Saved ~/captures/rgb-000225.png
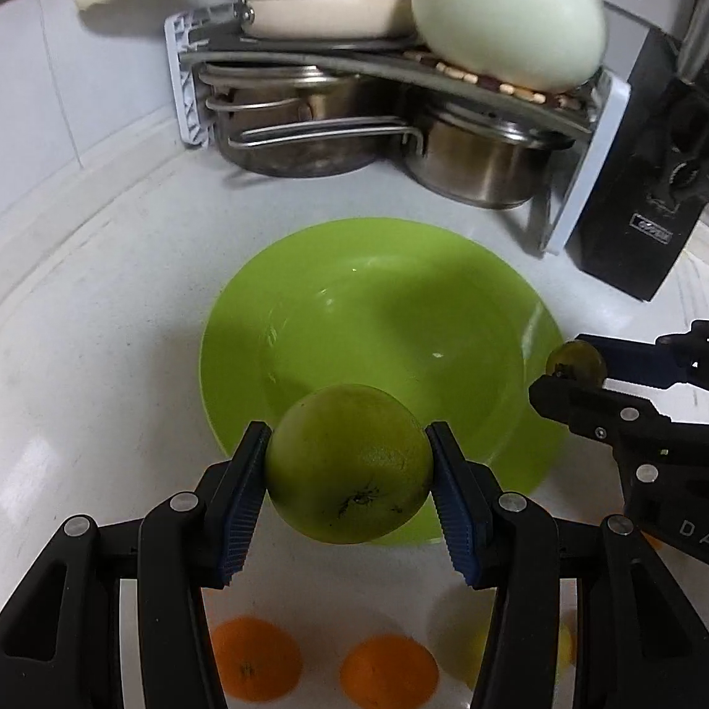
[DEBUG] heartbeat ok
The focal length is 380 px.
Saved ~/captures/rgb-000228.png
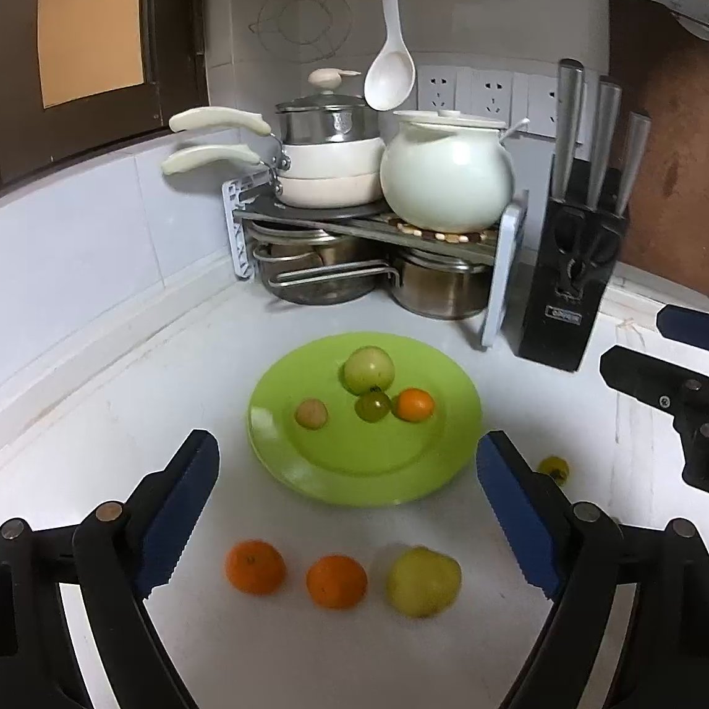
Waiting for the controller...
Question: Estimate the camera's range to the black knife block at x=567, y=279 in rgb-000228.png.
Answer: roughly 354 mm

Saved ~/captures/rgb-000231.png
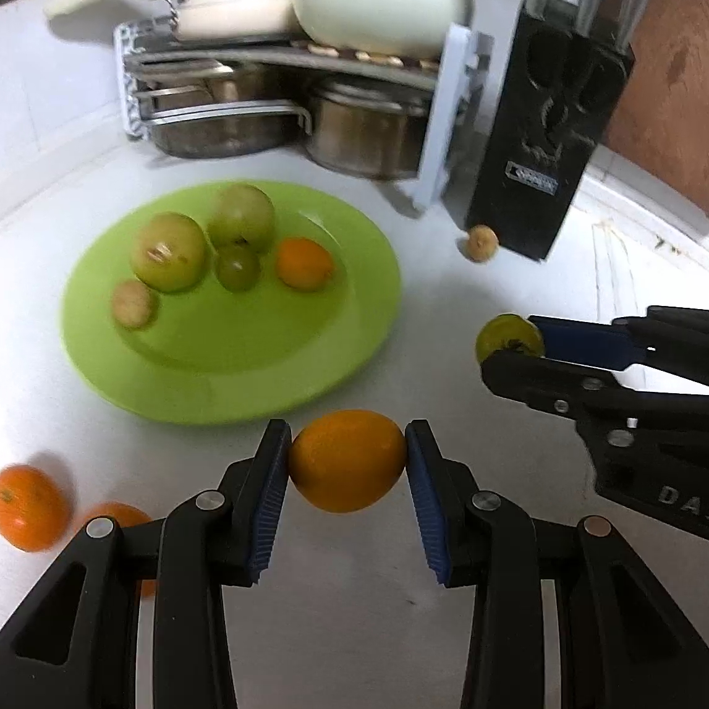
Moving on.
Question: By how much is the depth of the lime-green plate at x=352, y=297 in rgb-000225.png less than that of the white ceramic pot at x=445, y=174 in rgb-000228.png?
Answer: 96 mm

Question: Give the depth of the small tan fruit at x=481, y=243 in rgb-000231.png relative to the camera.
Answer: roughly 277 mm

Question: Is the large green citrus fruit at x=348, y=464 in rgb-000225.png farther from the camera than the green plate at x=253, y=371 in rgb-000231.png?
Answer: no

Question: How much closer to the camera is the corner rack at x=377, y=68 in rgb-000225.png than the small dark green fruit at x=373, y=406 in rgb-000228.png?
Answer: 115 mm

